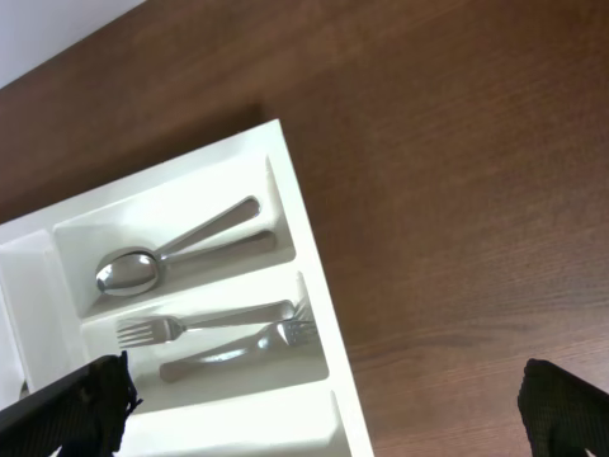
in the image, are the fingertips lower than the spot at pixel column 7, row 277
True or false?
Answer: true
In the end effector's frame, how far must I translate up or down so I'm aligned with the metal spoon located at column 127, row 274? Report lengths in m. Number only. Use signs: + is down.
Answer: 0.145
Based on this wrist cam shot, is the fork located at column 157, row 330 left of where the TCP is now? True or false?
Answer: true
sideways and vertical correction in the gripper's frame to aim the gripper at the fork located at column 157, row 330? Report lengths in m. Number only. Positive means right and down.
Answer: [-0.172, 0.203]
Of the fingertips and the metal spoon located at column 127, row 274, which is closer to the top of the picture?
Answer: the metal spoon located at column 127, row 274
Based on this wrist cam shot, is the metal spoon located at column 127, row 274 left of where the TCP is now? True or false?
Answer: true
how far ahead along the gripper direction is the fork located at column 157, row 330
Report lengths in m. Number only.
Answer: 0.269
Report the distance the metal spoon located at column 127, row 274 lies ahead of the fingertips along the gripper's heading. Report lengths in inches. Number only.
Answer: 11.2
